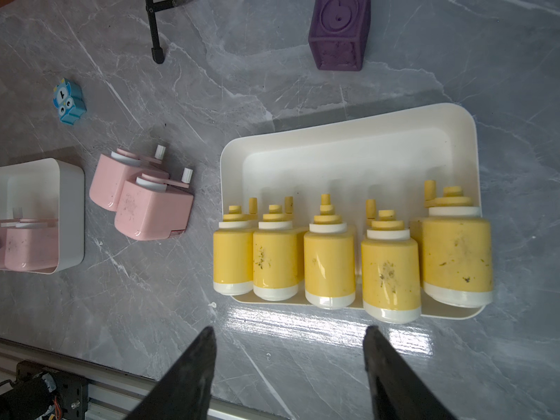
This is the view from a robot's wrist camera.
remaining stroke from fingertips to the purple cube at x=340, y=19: 23 centimeters.
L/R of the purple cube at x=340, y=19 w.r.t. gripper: Right.
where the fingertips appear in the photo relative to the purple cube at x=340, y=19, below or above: Below.
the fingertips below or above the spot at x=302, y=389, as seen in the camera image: Above.
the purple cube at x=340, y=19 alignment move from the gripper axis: 5 centimeters to the right, 14 centimeters up.
